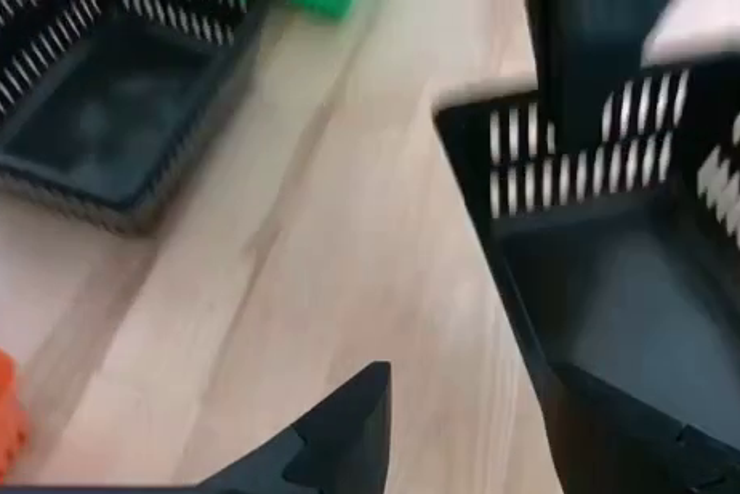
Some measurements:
**Question:** Is the black basket seen at <69, 95> on the gripper's right or left side?
**Answer:** Left.

**Question:** What is the forward (approach-axis) distance from the jaw tips to the black basket seen at <69, 95>?
**Answer:** Around 196 millimetres.

